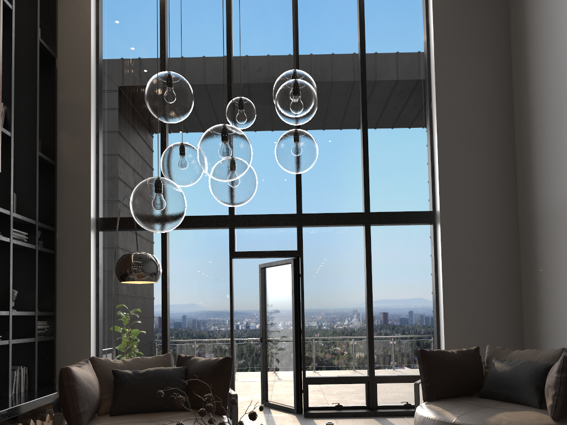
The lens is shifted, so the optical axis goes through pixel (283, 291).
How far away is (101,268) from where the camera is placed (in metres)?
6.15

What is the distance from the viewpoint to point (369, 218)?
6100mm

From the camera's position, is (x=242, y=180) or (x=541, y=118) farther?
(x=541, y=118)

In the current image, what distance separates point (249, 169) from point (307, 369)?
4.13m

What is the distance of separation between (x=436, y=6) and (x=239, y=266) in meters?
18.3

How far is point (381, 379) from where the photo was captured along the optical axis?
600 centimetres

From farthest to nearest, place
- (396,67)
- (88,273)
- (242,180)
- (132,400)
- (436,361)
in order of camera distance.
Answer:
(396,67) → (88,273) → (436,361) → (132,400) → (242,180)

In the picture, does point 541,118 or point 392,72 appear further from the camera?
point 392,72

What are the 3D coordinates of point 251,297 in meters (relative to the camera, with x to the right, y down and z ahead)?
(-1.55, 0.32, 23.65)

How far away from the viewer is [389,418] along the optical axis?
5710mm

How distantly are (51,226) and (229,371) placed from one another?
3272 mm

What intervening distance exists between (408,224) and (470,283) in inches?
41.5

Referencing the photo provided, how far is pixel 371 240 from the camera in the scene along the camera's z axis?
244 inches

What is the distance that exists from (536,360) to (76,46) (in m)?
6.38

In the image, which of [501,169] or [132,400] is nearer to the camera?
[132,400]

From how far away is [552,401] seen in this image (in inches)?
148

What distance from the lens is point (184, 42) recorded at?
250 inches

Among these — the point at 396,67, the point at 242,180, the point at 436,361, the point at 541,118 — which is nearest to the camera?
the point at 242,180

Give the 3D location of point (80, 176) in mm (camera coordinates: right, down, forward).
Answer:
(-2505, -1422, 5984)

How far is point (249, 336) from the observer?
77.3 feet

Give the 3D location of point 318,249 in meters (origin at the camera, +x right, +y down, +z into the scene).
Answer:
(0.45, -0.54, 6.19)

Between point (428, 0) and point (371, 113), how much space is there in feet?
5.21

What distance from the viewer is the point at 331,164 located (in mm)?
6244
